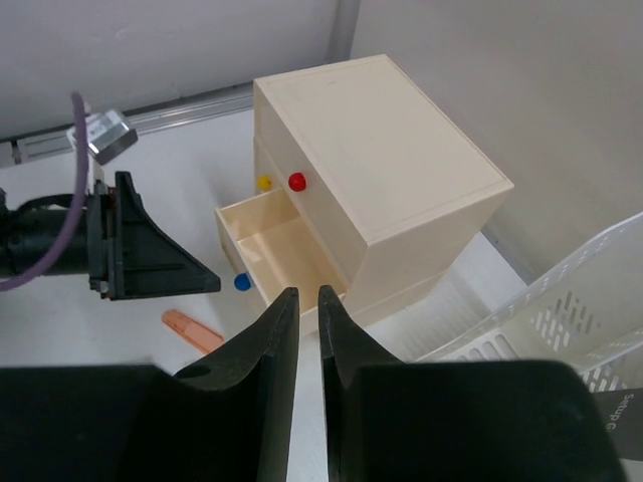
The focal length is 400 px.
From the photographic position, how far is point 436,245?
1.298 ft

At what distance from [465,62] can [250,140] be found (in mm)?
372

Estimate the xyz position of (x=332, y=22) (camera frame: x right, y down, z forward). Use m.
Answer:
(0.019, -0.488, 0.869)

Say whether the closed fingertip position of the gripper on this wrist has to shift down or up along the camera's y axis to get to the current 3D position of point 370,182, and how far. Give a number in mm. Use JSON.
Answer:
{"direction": "up", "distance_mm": 74}

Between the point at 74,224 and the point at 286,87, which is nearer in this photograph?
the point at 74,224

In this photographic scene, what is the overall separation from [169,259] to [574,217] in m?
0.511

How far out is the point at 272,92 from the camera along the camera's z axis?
406 mm

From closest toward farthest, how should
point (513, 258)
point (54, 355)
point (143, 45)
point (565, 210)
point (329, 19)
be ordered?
point (54, 355) → point (565, 210) → point (513, 258) → point (143, 45) → point (329, 19)

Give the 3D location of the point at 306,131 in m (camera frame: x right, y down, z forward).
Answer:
(-0.016, -0.108, 0.380)

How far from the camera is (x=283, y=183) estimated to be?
44.1cm

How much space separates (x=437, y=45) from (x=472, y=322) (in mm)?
443

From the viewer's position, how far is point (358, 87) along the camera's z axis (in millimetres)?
429

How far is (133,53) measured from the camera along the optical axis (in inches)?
27.39

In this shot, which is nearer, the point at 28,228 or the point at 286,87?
the point at 28,228

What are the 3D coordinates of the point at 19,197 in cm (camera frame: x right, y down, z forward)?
(-44.4, -6.8, 57.3)

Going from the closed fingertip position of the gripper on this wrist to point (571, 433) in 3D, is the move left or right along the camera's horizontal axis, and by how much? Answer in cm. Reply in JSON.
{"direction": "right", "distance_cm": 2.4}

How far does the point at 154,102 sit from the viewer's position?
2.589ft

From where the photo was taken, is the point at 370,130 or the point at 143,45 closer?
the point at 370,130

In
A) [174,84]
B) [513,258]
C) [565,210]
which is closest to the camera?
[565,210]

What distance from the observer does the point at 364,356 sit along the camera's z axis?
83mm

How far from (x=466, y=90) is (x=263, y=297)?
0.472 meters

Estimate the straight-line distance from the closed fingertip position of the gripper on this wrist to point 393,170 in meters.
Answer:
0.243

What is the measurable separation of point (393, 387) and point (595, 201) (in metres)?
0.580

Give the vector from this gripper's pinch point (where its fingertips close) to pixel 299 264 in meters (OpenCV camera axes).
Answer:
(-0.023, 0.006, 0.326)

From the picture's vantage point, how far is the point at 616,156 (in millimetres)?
461

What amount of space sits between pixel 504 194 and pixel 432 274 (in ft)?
0.460

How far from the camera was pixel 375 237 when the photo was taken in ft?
1.045
